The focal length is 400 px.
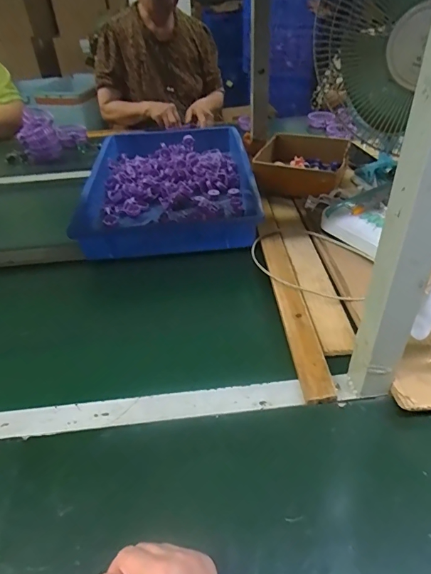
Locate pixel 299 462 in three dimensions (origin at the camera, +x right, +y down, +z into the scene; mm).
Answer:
(94, 197, 445)

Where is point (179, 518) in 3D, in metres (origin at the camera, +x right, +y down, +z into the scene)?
(-0.037, 0.239, 0.410)

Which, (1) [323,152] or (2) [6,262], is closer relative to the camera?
(2) [6,262]

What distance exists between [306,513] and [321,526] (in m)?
0.018

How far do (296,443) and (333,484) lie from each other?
5.7 centimetres

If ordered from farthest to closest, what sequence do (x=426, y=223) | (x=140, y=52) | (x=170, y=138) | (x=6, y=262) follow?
(x=140, y=52), (x=170, y=138), (x=6, y=262), (x=426, y=223)

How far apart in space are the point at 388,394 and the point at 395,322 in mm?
134

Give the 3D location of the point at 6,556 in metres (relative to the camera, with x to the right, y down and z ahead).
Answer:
(-0.207, 0.267, 0.394)

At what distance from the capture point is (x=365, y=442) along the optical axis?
1.514 ft

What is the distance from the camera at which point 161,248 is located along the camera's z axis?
2.525 feet

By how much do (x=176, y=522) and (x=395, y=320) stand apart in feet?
1.018

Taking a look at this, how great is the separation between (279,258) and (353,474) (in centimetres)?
38.8

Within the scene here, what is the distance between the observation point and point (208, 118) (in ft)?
4.216

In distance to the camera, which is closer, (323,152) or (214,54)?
(323,152)

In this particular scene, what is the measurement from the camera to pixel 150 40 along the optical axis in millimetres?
1343

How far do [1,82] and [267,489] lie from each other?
1.467 metres

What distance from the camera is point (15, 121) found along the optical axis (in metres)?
1.412

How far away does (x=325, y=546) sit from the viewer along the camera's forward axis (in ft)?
1.265

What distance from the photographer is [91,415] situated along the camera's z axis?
512 mm

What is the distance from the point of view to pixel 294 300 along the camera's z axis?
0.636 m

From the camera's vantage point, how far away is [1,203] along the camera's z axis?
1.178 metres

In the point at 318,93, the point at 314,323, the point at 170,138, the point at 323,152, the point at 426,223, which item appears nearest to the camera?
the point at 426,223

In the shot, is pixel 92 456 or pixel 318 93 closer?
pixel 92 456
